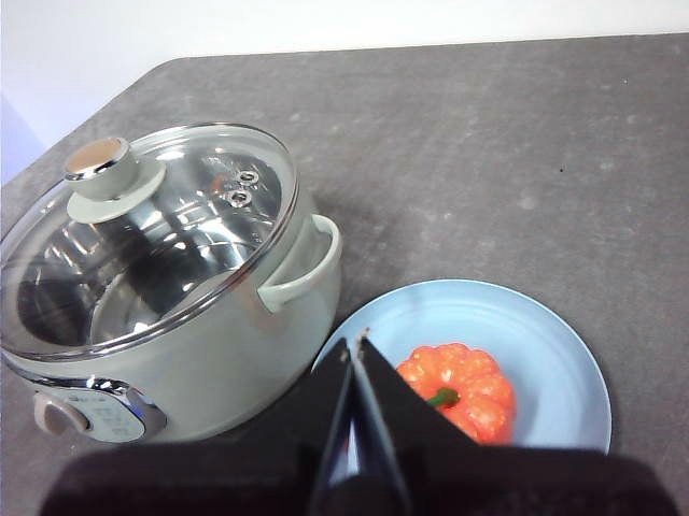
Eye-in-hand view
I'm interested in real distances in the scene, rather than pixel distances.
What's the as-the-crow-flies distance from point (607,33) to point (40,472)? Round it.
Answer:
79 cm
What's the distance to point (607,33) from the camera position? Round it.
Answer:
64 cm
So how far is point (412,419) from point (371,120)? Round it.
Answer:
59 cm
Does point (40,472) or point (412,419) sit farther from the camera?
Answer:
Point (40,472)
